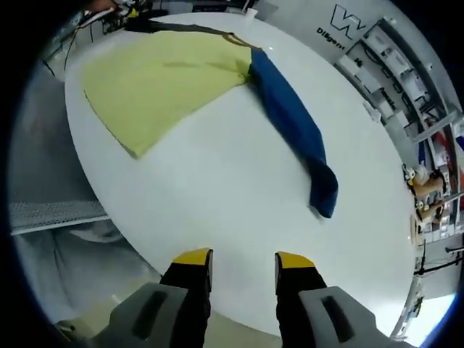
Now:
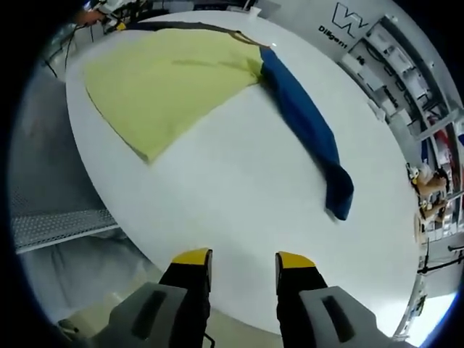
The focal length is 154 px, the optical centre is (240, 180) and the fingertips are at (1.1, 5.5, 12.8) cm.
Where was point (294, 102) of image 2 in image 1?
[280, 102]
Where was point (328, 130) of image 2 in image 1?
[315, 128]
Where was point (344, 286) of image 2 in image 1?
[343, 286]
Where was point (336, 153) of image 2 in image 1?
[322, 151]
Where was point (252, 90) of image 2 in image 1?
[239, 91]
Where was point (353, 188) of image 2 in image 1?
[337, 186]
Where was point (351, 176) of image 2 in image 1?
[335, 173]
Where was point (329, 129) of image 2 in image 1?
[316, 127]
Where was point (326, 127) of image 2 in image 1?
[313, 126]
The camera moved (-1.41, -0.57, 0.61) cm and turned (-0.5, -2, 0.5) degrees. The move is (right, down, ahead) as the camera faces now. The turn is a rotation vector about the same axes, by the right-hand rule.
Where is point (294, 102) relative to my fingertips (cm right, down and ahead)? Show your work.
Match in image 1: (280, 102)
Lens distortion: too large to triangulate
Estimated depth: about 21.7 cm
Right of the camera: about 8.8 cm
Down from the camera: about -12.8 cm
Offset = (right, down, depth) - fingertips = (8.8, -12.8, 21.7) - (1.1, 5.5, 12.8) = (7.7, -18.3, 8.9) cm
Is that point where the fingertips would close? no
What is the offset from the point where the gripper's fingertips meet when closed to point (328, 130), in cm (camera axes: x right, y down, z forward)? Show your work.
Match in image 1: (315, 128)
Lens distortion: too large to triangulate
Estimated depth: about 23.4 cm
Right of the camera: about 15.7 cm
Down from the camera: about -9.2 cm
Offset = (right, down, depth) - fingertips = (15.7, -9.2, 23.4) - (1.1, 5.5, 12.8) = (14.6, -14.7, 10.6) cm
Is that point where the fingertips would close? no
